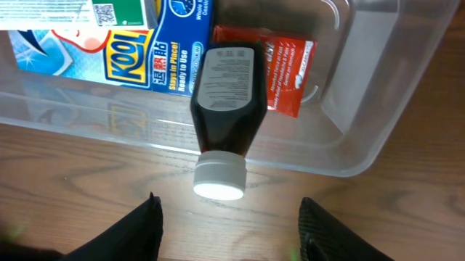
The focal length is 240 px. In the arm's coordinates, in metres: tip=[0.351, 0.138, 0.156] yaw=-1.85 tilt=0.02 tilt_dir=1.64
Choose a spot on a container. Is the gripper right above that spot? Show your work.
Container: pixel (378, 35)
Spot straight below the gripper: (231, 159)
Gap right in the picture ≈ 0.104 m
Gap up in the picture ≈ 0.062 m
Picture right, in the arm's axes = (cos(yaw), sin(yaw)) = (cos(-1.85), sin(-1.85)) = (-0.276, -0.961)
Picture up, in the arm's axes = (-sin(yaw), cos(yaw)) = (0.961, -0.276)
Move = gap right × picture right + gap up × picture up = 0.104 × (-0.276, -0.961) + 0.062 × (0.961, -0.276) = (0.031, -0.117) m
Target = tip + move = (0.351, 0.138) + (0.031, -0.117) = (0.382, 0.021) m
Distance to move = √(0.031² + (-0.117)²) = 0.121 m
Lined up (within 0.02 m)? 0.121 ≥ 0.02, so no
